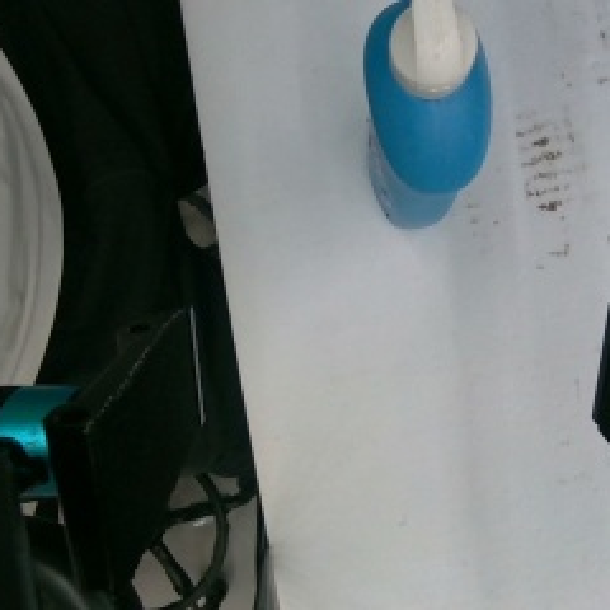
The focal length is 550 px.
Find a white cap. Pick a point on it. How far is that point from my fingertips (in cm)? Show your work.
Where the fingertips would meet: at (383, 336), depth ≈ 11.2 cm
White cap: at (435, 39), depth ≈ 20.0 cm
Ahead = object depth - fingertip depth = 20.0 - 11.2 = 8.8 cm
Right of the fingertips ≈ 2.6 cm
Down from the fingertips ≈ -10.3 cm
Distance = sqrt(ahead^2 + right^2 + down^2) = sqrt(8.8^2 + 2.6^2 + (-10.3)^2) = 13.8 cm
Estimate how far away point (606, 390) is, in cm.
11.2
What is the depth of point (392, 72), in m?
0.216
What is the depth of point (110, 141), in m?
0.414
